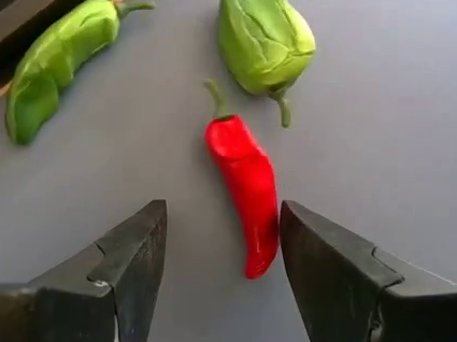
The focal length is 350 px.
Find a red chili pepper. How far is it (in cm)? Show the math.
Pixel: (242, 191)
Edges: (220, 91), (271, 262)
Span in pixels = √((271 − 220)² + (262 − 91)²) = 178 px
True span ≈ 6.0 cm
Depth = focal length × true span ÷ span in pixels = 350 × 6.0 ÷ 178 = 11.8 cm
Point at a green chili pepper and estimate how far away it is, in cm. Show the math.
Pixel: (54, 62)
Edges: (5, 121), (114, 1)
Span in pixels = √((114 − 5)² + (121 − 1)²) = 162 px
True span ≈ 4.8 cm
Depth = focal length × true span ÷ span in pixels = 350 × 4.8 ÷ 162 = 10.4 cm
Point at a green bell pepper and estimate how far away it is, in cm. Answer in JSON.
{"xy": [265, 38], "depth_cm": 11.0}
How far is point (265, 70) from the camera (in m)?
0.109
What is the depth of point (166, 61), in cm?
12.0
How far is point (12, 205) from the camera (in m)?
0.105
